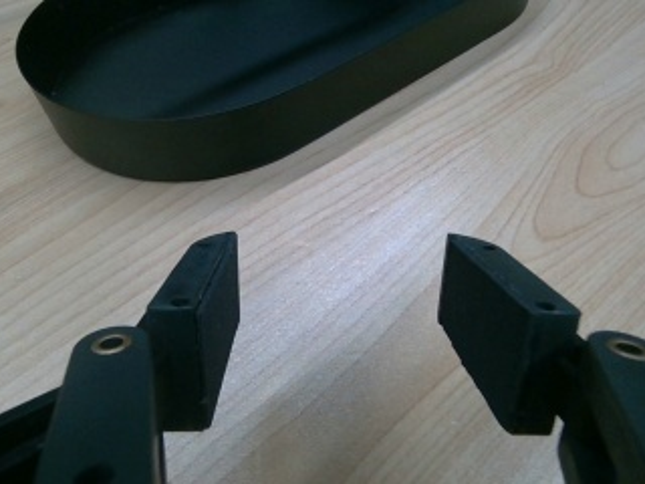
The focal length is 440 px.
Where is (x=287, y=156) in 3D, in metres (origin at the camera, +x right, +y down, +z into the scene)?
(-0.015, -0.036, 0.184)

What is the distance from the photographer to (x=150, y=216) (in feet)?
0.541

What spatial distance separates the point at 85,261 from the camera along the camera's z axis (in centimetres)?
15.3

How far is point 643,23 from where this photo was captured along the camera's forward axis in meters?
0.246

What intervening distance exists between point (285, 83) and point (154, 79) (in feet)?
0.217

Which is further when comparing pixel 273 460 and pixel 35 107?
pixel 35 107

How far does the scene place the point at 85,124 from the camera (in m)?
0.159

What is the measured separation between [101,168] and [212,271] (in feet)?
0.411

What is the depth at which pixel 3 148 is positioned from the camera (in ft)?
0.620

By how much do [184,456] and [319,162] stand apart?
11.9 cm

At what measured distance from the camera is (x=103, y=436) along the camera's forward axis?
0.049 m

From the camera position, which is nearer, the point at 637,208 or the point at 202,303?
the point at 202,303

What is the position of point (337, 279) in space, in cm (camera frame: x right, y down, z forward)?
(0.5, 1.3, 14.8)

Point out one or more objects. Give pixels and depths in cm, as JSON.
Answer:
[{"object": "black oval tray", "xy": [204, 152], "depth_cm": 16.6}]

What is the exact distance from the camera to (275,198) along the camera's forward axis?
0.170m

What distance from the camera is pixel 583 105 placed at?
0.203 metres

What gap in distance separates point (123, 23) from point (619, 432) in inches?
10.95

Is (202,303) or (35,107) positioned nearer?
(202,303)
